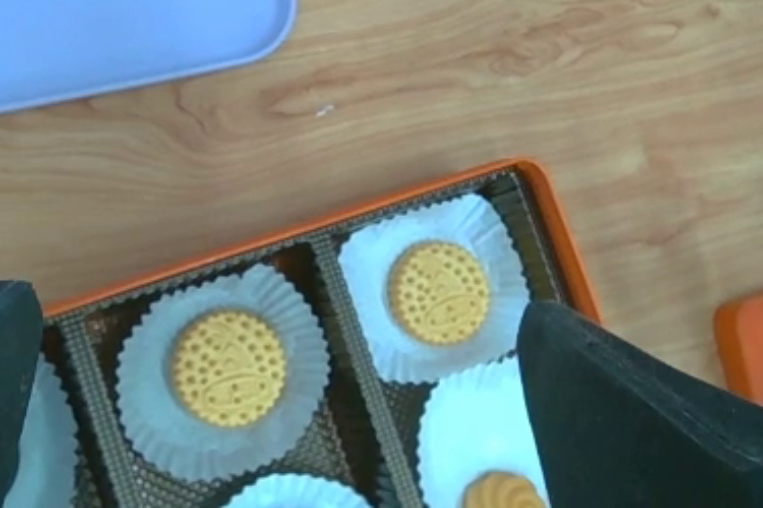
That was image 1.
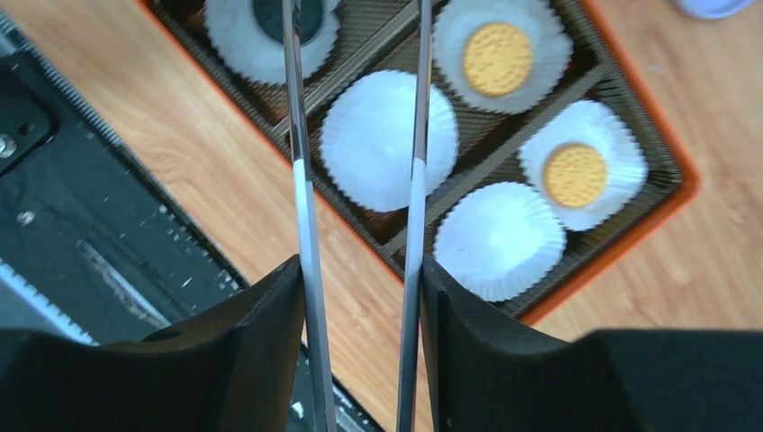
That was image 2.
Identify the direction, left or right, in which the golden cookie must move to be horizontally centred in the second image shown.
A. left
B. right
A. left
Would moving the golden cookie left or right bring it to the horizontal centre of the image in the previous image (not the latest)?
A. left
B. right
B. right
